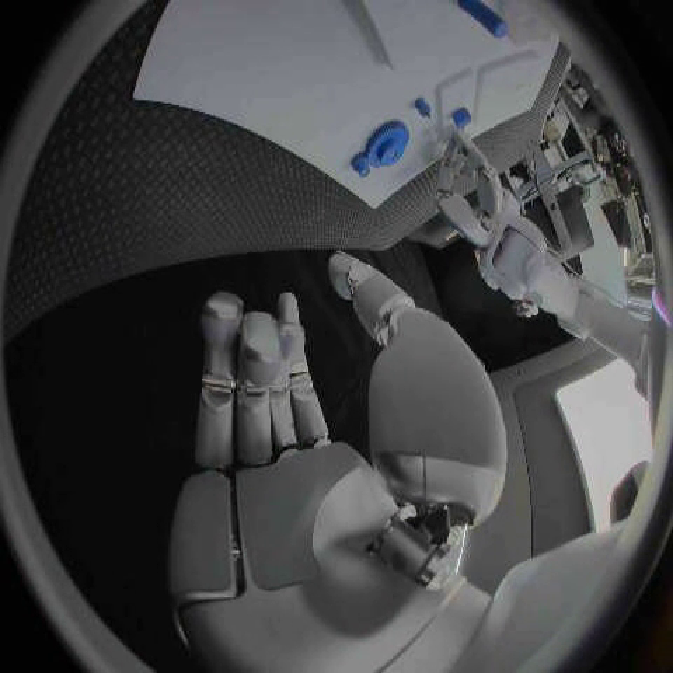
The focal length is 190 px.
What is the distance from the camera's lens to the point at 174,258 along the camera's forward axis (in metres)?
0.184

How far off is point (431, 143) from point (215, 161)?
0.299m

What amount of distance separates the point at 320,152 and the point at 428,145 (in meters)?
0.187

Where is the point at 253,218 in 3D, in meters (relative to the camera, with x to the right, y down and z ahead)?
(-0.106, -0.126, 0.221)

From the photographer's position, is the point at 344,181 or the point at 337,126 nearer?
the point at 337,126

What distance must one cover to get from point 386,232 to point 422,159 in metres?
0.300

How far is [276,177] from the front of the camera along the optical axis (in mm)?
181

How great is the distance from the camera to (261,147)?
0.137m

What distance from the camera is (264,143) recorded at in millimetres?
134

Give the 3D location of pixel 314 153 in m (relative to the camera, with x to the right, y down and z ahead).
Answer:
(-0.018, -0.159, 0.168)

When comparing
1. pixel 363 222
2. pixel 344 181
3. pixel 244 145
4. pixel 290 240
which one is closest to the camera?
pixel 244 145

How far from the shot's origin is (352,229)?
16.54 inches

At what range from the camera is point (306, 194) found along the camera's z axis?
234 millimetres

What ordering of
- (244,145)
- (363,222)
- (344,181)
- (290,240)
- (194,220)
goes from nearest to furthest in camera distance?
(244,145)
(194,220)
(344,181)
(290,240)
(363,222)

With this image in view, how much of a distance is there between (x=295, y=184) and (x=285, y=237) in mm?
110

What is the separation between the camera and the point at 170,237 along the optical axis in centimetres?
15.5

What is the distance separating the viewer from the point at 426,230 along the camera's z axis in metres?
1.180

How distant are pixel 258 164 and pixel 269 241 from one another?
0.482 ft

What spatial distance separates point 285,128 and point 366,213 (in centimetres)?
28.7

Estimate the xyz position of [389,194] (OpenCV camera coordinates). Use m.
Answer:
(0.115, -0.226, 0.326)

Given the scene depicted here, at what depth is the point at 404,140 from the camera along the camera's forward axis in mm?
178

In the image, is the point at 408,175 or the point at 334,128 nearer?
the point at 334,128
